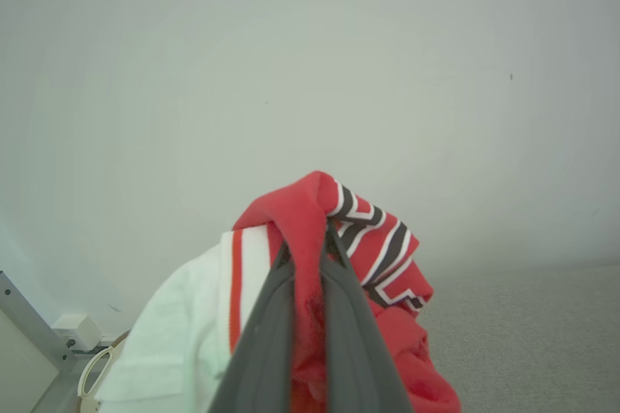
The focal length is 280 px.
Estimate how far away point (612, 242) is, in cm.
42.2
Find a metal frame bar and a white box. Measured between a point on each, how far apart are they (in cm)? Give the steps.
Metal frame bar: at (19, 310), depth ≈ 55.6 cm
White box: at (77, 330), depth ≈ 60.8 cm
Offset across the image ≈ 10.5 cm
Depth offset = 60.8 - 55.6 = 5.2 cm
Total distance = √(offset across the image² + depth offset²) = √(10.5² + 5.2²) = 11.7 cm
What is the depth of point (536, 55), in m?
0.34
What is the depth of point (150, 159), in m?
0.45
